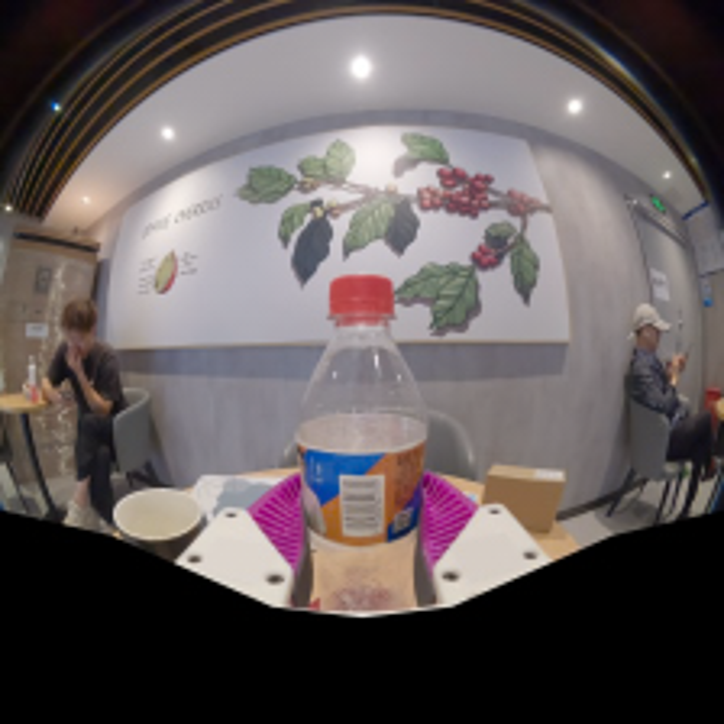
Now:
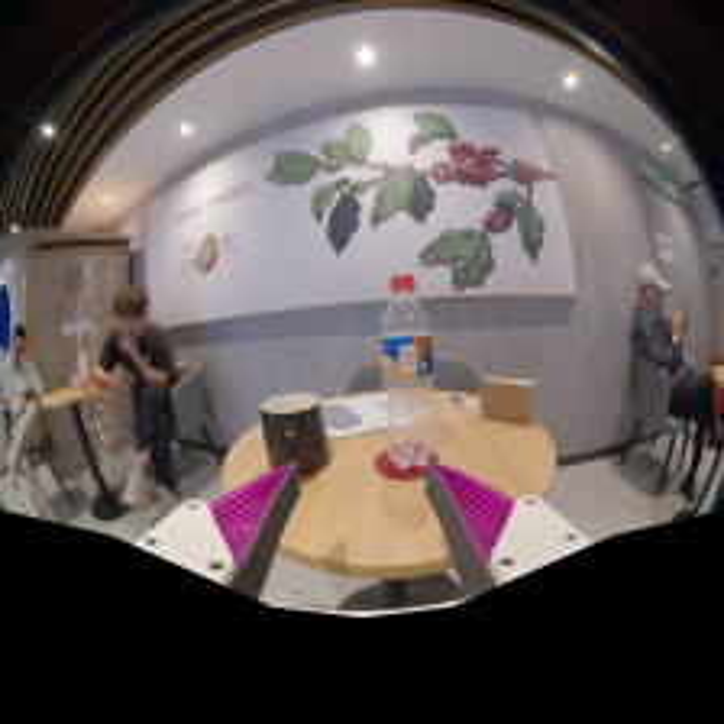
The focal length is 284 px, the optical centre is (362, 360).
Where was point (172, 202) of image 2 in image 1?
[143, 212]
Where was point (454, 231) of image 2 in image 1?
[437, 265]
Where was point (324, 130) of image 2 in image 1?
[305, 147]
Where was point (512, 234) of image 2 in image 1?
[502, 271]
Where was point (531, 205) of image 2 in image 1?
[525, 239]
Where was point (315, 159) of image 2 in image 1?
[289, 177]
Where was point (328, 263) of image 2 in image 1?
[289, 294]
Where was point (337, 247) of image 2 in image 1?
[302, 276]
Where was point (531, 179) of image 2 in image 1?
[526, 211]
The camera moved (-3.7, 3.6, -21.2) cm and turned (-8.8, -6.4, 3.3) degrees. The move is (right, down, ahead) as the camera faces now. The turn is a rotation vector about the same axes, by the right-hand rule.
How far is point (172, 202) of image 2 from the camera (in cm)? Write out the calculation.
Match in image 1: (143, 212)
Lens distortion: too large to triangulate
Estimated depth ≈ 159.9 cm
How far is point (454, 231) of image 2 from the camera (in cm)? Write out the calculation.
Match in image 1: (437, 265)
Lens distortion: too large to triangulate
Estimated depth ≈ 125.7 cm
